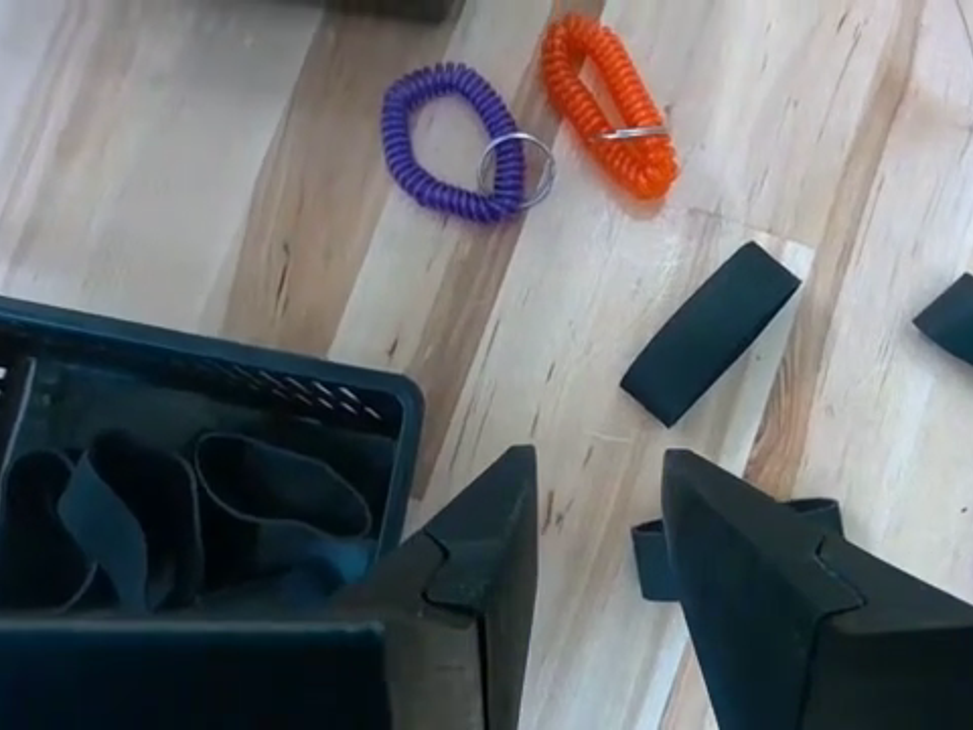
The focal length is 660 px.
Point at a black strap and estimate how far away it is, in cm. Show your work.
Position in the image: (736, 303)
Endpoints: (642, 404), (775, 261)
Apparent size = sqrt((775 - 642)**2 + (404 - 261)**2) = 195 px
True size ~ 5.8 cm
Distance from the camera = focal length * true size / apparent size = 660 * 5.8 / 195 = 19.6 cm
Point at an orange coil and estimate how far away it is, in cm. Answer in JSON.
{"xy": [637, 161], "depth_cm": 19.4}
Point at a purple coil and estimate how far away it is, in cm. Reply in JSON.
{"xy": [446, 80], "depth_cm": 20.5}
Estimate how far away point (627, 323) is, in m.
0.201
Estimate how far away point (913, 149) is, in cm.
20.1
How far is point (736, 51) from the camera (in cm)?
20.8
